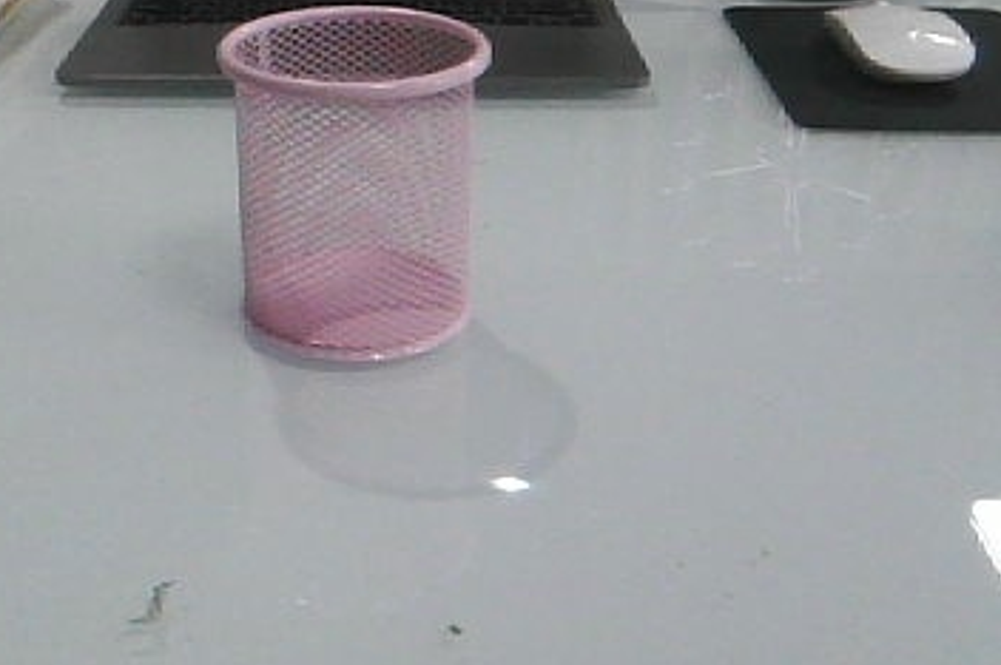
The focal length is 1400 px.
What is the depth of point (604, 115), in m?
0.693
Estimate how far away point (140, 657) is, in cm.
34.0
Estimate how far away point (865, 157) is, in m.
0.635
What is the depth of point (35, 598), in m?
0.361
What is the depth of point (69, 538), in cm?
38.3
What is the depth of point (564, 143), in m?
0.655
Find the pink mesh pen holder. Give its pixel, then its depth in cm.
(359, 123), 42.9 cm
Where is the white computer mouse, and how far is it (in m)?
(891, 44), 0.704 m
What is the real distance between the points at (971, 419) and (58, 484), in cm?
27.9
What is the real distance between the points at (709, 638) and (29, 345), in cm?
24.8
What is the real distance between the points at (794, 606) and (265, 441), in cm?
16.1
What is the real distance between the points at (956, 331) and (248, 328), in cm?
24.7
